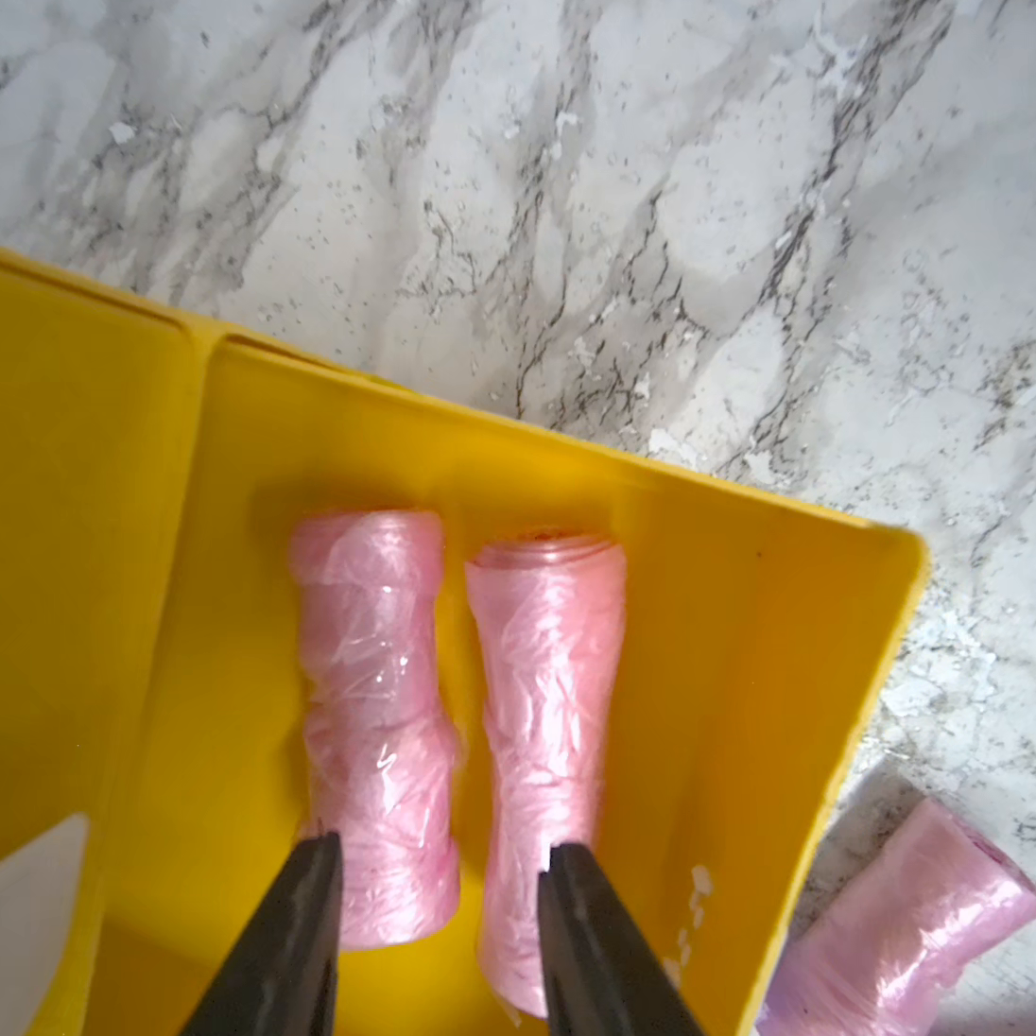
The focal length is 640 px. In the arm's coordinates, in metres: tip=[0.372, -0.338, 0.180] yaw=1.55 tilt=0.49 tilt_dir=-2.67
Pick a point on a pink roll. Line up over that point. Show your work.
Pink roll: at (930, 906)
Where the gripper would land: (493, 721)
Offset right in the image ~ 0.127 m
Offset up in the image ~ -0.072 m
Image right, in the arm's axes = (cos(yaw), sin(yaw)) = (cos(1.55), sin(1.55)) = (0.021, 1.000)
Image up, in the arm's axes = (-sin(yaw), cos(yaw)) = (-1.000, 0.021)
Move = offset right * image right + offset up * image up = 0.127 * (0.021, 1.000) + (-0.072) * (-1.000, 0.021) = (0.075, 0.125) m
New position = tip + move = (0.372, -0.338) + (0.075, 0.125) = (0.447, -0.213) m
Length of the move = sqrt(0.075**2 + 0.125**2) = 0.146 m
Already lined up (within 0.02 m)? 0.146 >= 0.02, so no
